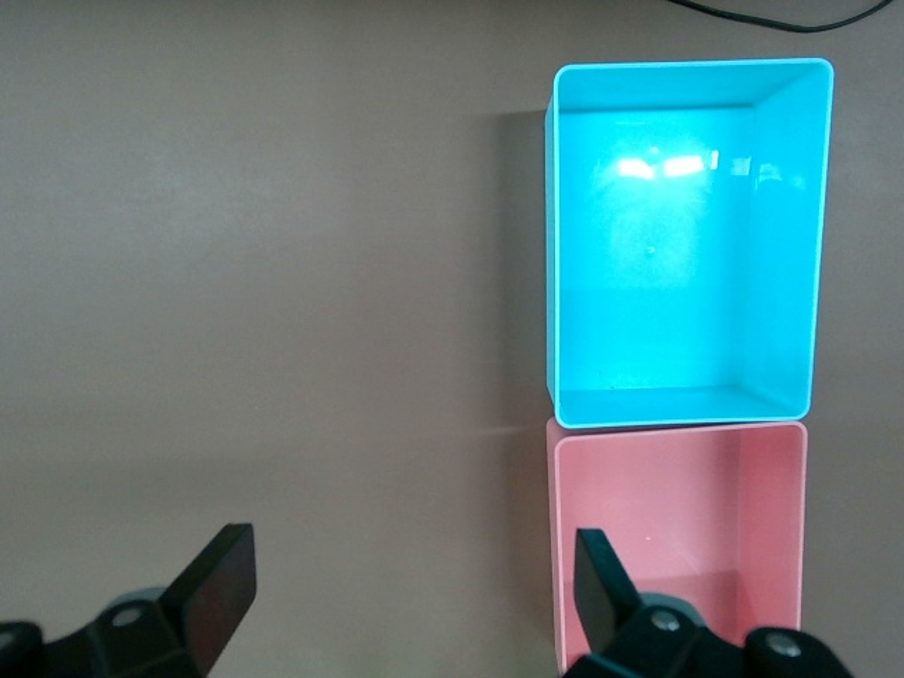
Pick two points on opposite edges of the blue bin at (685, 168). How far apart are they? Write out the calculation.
Physical span: about 31.7 cm
Opposite edges: (688, 62), (692, 422)
Apparent span = sqrt((692 - 688)^2 + (422 - 62)^2) = 360 px
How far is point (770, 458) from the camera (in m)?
0.57
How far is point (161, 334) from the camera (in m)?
0.59
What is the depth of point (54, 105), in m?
0.56
